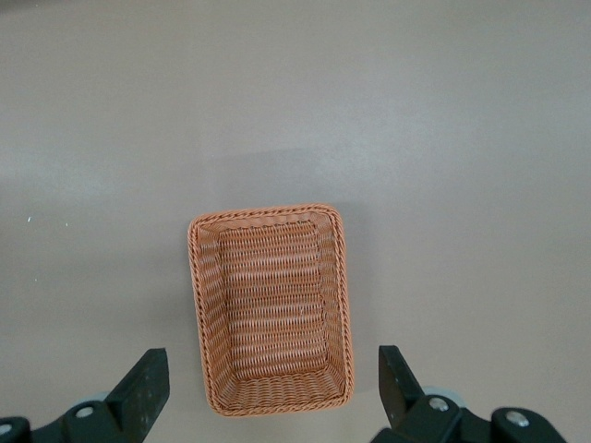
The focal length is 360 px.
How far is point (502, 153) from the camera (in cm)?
60.0
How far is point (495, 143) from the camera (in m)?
0.60
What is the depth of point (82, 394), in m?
0.65
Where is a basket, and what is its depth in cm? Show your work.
Location: (268, 265)
Endpoints: (263, 209), (282, 412)
Apparent size = √((282 - 263)² + (412 - 209)²) = 204 px
True size ≈ 31.8 cm
Distance = focal length × true size / apparent size = 360 × 31.8 / 204 = 56.1 cm
